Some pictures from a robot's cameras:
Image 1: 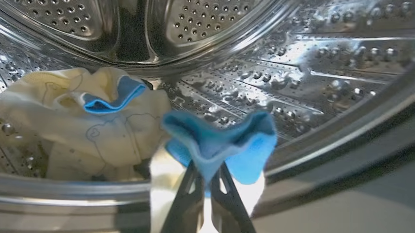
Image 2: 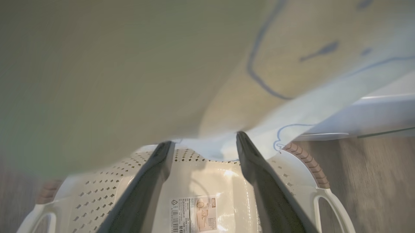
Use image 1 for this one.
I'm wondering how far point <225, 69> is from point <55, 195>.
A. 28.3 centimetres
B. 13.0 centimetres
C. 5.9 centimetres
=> A. 28.3 centimetres
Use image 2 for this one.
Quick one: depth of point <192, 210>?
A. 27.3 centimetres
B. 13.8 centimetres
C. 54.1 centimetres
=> A. 27.3 centimetres
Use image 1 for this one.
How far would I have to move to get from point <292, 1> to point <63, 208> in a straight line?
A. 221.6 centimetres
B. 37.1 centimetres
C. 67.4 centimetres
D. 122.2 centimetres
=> B. 37.1 centimetres
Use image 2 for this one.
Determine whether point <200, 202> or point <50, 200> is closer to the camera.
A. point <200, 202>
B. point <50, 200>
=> B. point <50, 200>
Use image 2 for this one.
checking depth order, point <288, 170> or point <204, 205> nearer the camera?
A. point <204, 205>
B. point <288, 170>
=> B. point <288, 170>
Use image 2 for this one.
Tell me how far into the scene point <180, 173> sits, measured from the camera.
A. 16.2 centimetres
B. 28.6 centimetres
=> B. 28.6 centimetres
